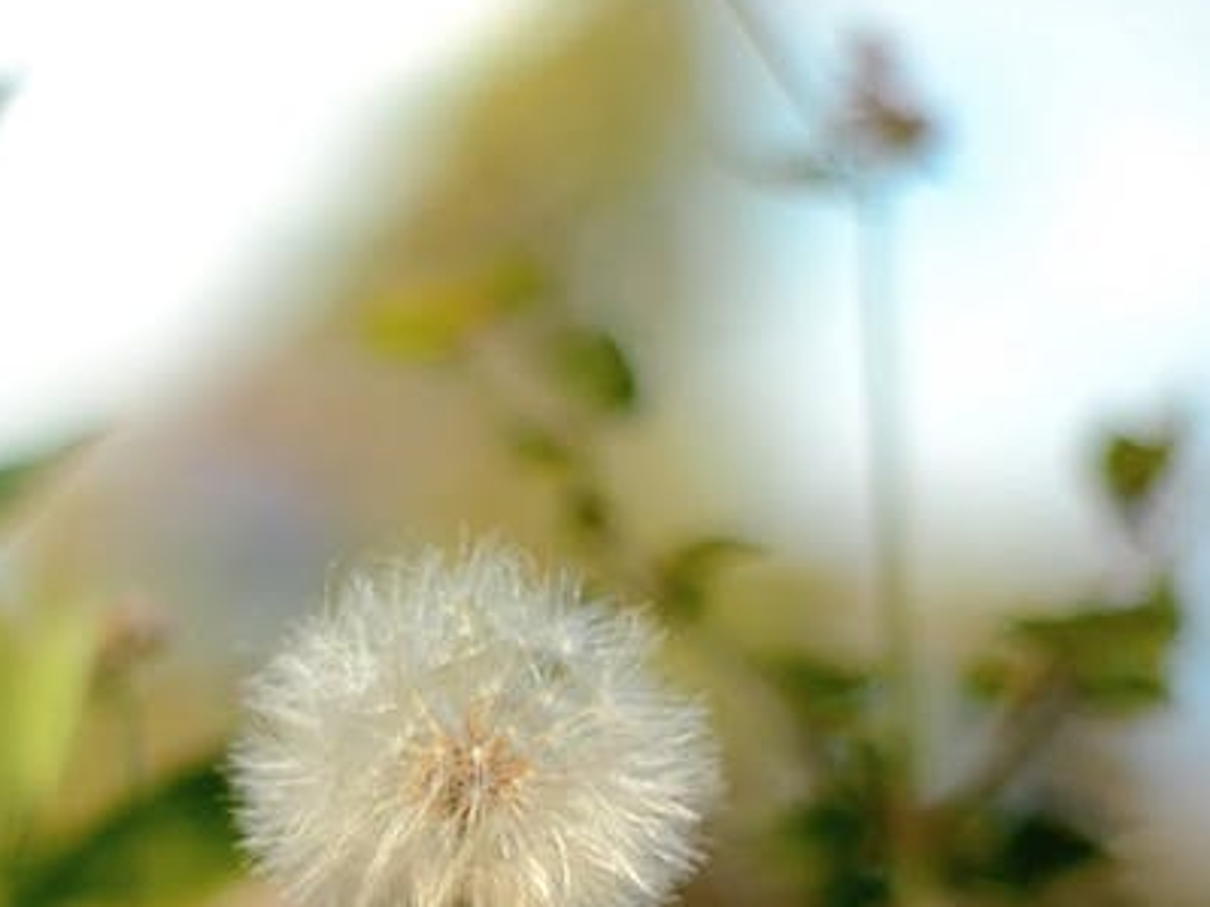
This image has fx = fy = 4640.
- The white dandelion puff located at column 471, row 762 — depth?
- around 0.420 meters
